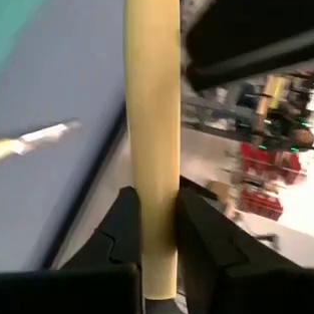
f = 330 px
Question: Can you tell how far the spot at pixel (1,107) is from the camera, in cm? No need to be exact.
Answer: 23 cm

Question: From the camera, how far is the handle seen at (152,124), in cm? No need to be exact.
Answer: 11 cm

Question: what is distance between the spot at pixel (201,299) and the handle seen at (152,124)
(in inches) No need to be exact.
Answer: 2 in

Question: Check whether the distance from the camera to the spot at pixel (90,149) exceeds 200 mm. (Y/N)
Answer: Y

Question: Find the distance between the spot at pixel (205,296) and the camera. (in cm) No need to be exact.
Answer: 7 cm

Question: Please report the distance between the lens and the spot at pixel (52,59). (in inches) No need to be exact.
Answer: 11 in

